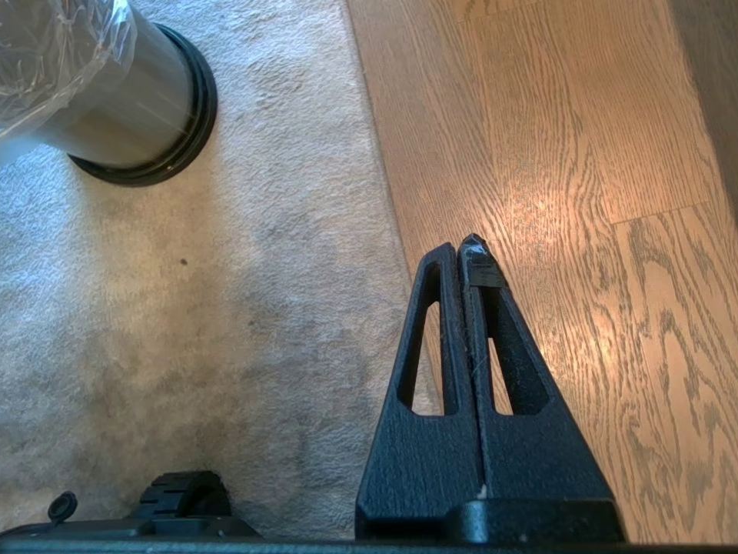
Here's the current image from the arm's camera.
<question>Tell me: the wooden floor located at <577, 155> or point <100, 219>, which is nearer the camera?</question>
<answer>The wooden floor located at <577, 155></answer>
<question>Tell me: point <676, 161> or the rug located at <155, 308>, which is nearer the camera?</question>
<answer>Point <676, 161></answer>
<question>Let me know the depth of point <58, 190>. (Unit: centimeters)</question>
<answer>72.7 centimeters</answer>
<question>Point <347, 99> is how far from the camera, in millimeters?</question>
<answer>671 millimeters</answer>
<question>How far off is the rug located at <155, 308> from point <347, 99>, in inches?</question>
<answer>15.1 inches</answer>
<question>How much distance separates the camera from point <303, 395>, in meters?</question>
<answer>0.656 meters</answer>
